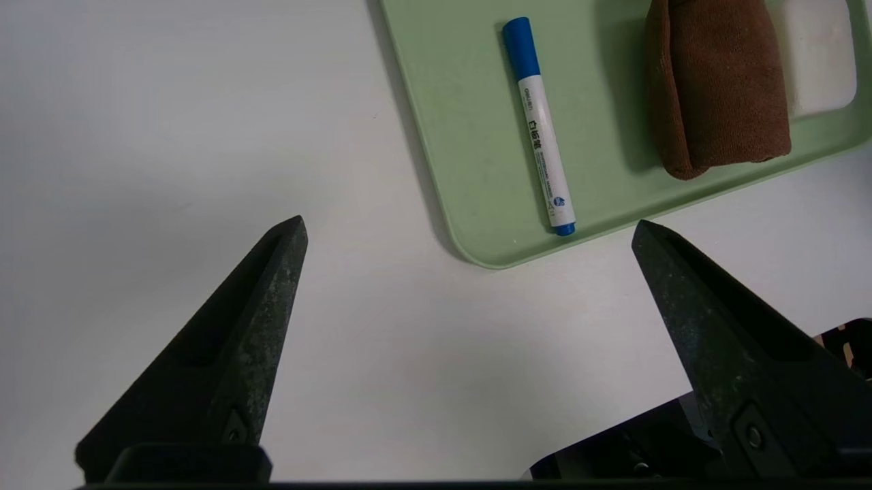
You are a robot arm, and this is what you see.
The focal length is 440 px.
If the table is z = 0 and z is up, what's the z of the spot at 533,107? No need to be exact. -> approx. 17 mm
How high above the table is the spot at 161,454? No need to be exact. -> approx. 220 mm
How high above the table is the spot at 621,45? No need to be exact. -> approx. 0 mm
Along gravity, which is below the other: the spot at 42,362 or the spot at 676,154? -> the spot at 42,362
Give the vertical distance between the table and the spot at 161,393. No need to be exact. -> approx. 208 mm
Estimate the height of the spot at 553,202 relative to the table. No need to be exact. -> approx. 16 mm
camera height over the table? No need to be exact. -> approx. 284 mm
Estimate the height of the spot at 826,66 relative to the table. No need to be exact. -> approx. 30 mm
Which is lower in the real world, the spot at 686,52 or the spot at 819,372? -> the spot at 686,52
